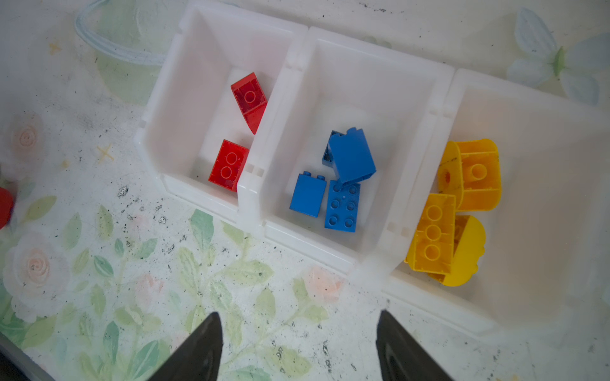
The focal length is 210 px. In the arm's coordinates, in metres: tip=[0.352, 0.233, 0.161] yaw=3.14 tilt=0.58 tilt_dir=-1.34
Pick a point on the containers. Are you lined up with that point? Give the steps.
Containers: at (283, 83)
Going straight down, the gripper lands at: (318, 266)
Offset right in the picture ≈ -0.026 m
Offset up in the picture ≈ 0.149 m
Picture right, in the arm's axes = (cos(yaw), sin(yaw)) = (cos(3.14), sin(3.14)) = (-1.000, 0.002)
Picture up, in the arm's axes = (-sin(yaw), cos(yaw)) = (-0.002, -1.000)
Move = offset right · picture right + offset up · picture up = -0.026 · (-1.000, 0.002) + 0.149 · (-0.002, -1.000) = (0.026, -0.149) m
New position = tip + move = (0.352, 0.233) + (0.026, -0.149) = (0.378, 0.084) m
Length of the move = √(0.026² + (-0.149)²) = 0.151 m
Lined up (within 0.02 m)? 0.151 ≥ 0.02, so no
